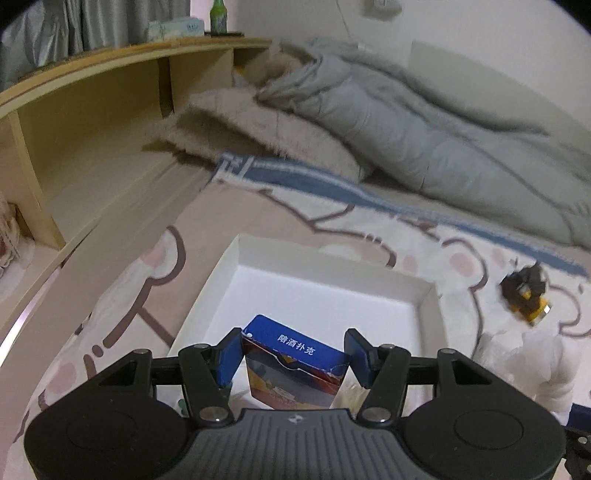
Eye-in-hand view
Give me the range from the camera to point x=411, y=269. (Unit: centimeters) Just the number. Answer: 40.3
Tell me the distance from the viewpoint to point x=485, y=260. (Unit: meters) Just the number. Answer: 0.408
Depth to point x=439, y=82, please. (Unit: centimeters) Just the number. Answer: 76.9
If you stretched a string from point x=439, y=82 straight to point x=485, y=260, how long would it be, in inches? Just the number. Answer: 32.3
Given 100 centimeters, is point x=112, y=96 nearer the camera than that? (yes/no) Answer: Yes.
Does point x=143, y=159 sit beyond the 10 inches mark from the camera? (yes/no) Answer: Yes.
